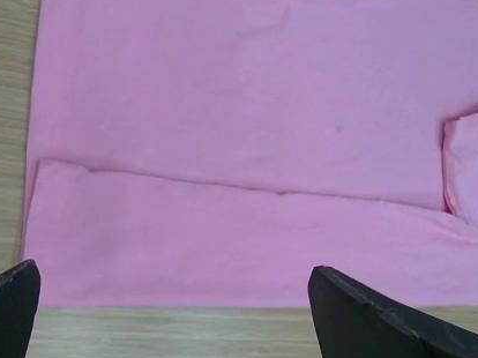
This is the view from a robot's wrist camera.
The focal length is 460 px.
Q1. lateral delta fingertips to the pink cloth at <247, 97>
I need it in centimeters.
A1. 5.5 centimeters to the right

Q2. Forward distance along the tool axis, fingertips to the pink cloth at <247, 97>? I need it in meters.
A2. 0.233 meters

